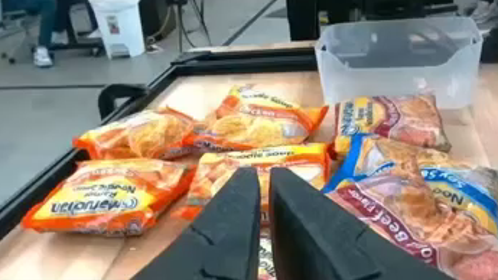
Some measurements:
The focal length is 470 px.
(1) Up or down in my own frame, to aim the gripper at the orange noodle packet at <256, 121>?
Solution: down
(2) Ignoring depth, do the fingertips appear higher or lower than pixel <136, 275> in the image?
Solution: higher
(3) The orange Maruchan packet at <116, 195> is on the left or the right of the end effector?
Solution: left
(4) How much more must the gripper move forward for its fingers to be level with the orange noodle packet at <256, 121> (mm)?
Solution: 386
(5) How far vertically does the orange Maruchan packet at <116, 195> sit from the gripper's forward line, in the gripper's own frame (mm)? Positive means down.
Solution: +167
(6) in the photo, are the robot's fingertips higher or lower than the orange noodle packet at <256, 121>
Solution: lower
